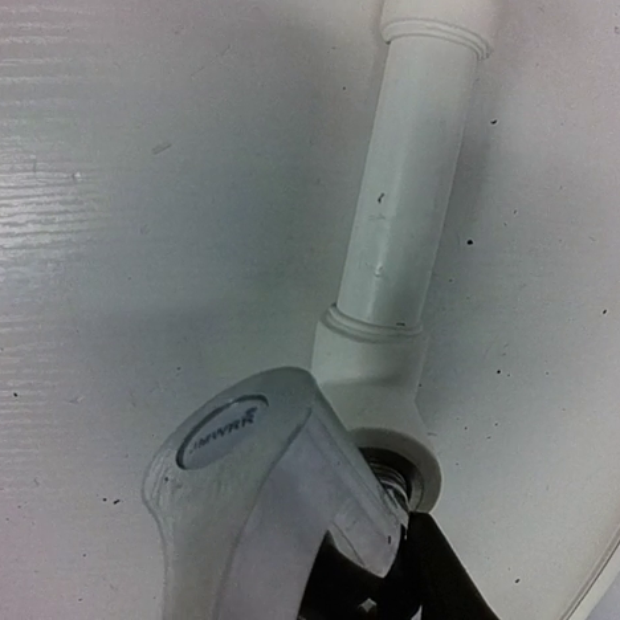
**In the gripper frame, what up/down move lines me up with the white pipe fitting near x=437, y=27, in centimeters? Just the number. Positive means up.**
11

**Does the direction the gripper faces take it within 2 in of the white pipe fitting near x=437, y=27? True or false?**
false

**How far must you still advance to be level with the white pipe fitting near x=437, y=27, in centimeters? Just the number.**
7

